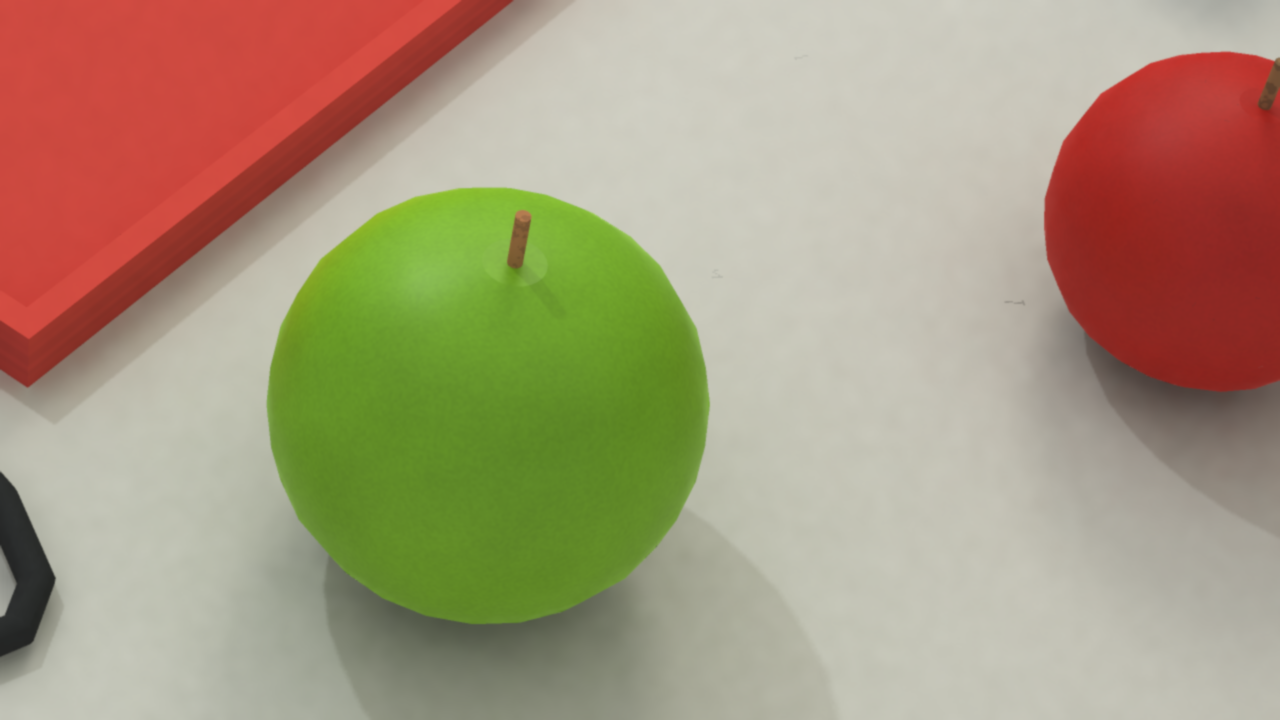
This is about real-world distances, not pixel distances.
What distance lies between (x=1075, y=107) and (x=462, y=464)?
0.677 ft

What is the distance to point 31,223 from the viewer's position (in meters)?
0.557

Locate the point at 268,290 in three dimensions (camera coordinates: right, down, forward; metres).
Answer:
(-0.067, -0.012, 0.559)

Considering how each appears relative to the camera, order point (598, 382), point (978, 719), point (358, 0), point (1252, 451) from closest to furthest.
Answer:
point (598, 382)
point (978, 719)
point (1252, 451)
point (358, 0)

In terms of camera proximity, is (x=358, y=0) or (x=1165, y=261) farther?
(x=358, y=0)

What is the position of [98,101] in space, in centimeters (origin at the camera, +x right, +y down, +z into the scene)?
(-10.1, -4.8, 58.1)

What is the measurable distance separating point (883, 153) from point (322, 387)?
0.553 feet

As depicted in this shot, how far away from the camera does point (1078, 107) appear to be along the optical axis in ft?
2.062

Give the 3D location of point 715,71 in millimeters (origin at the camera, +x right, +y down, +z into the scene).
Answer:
(15, -57, 619)

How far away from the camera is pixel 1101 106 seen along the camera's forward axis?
56.1 cm

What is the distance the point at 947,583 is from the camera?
537mm

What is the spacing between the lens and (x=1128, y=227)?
0.544 m

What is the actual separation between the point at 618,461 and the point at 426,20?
0.487 feet

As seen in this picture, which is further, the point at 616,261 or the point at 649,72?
the point at 649,72

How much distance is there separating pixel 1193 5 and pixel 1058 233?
4.61 inches

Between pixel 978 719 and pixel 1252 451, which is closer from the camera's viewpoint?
pixel 978 719

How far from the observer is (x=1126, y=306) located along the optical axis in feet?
1.803

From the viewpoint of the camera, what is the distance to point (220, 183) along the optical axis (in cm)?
55.8

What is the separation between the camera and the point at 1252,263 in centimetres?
53.9

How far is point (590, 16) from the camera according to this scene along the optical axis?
0.624 metres

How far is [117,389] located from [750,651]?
11.8 centimetres

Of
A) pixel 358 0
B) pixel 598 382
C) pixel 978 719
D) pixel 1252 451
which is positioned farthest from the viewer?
pixel 358 0
